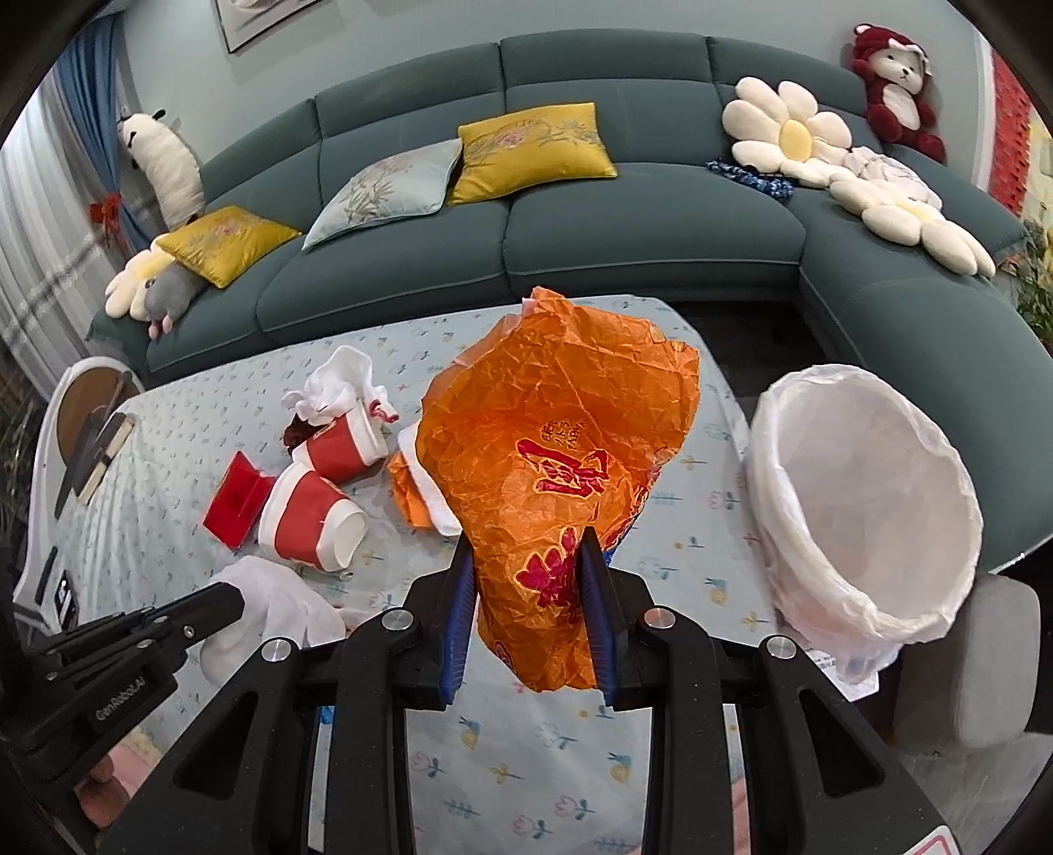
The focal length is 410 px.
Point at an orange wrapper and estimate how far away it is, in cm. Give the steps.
Location: (550, 429)
Opposite edges: (417, 441), (632, 520)
Apparent size = sqrt((632 - 417)**2 + (520 - 441)**2) = 229 px
True size ~ 7.3 cm
Depth = focal length * true size / apparent size = 410 * 7.3 / 229 = 13.1 cm
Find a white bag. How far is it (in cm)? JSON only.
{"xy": [861, 491], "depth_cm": 35.9}
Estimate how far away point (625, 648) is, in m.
0.07
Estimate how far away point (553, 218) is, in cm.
78.1
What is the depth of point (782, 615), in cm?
23.4
